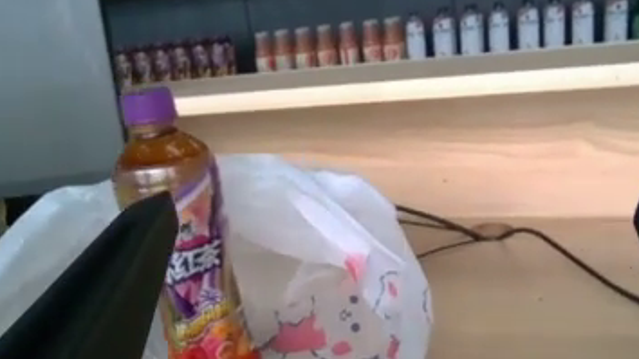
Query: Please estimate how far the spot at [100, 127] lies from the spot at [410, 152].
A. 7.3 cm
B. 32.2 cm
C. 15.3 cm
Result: B
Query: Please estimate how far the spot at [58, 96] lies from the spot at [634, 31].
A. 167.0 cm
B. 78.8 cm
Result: A
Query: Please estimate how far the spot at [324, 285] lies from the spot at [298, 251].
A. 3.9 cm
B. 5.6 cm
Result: A
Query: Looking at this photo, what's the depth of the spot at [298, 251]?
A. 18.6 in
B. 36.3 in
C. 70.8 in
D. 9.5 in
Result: A
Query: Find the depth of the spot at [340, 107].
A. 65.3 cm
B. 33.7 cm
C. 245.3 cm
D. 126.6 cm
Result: A
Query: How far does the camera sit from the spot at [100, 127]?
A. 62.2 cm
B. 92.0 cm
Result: A
